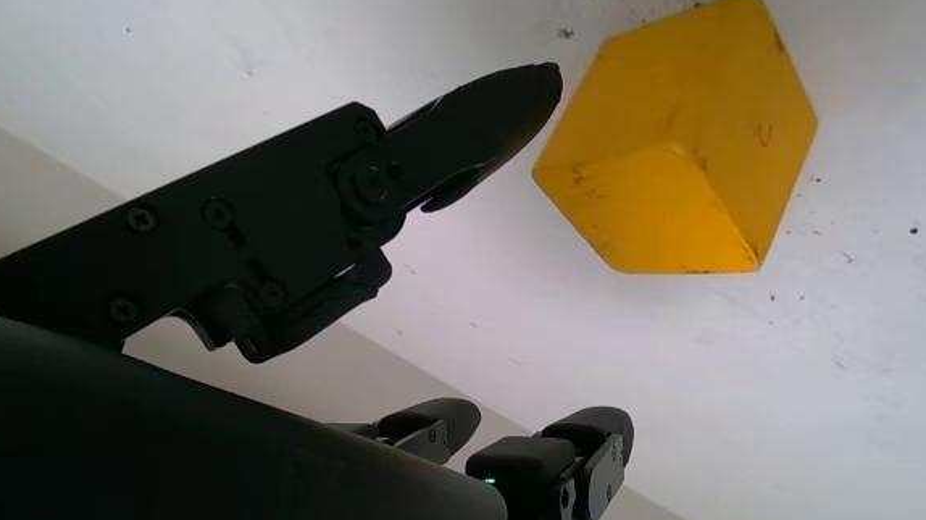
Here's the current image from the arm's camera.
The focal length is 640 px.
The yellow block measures 2.4 in across.
